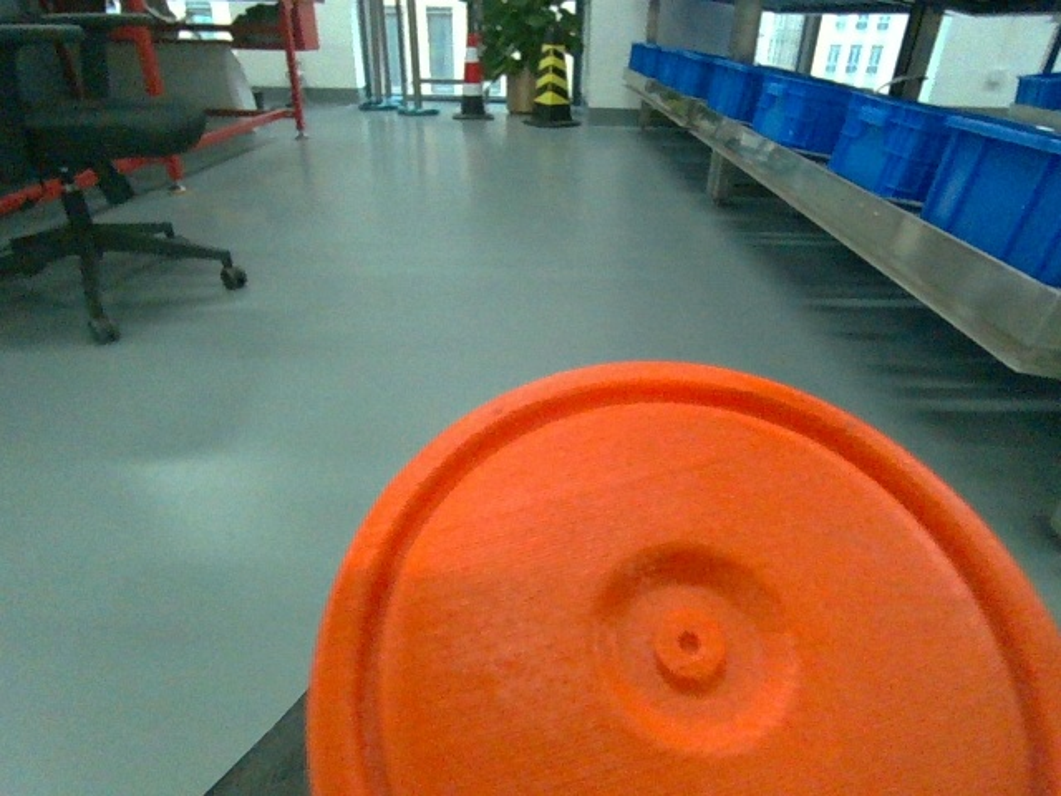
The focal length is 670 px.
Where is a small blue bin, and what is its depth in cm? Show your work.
Pixel: (997, 189)
Edge pixels: (990, 252), (1025, 126)
Size in pixels = √((1025 - 990)² + (252 - 126)²) = 131 px
Real size ≈ 16.8 cm
Distance = focal length · real size / size in pixels = 670 · 16.8 / 131 = 85.9 cm
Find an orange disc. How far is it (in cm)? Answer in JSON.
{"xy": [657, 579], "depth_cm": 8.2}
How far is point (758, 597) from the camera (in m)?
0.082
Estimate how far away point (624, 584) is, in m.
0.082
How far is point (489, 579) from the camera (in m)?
0.083
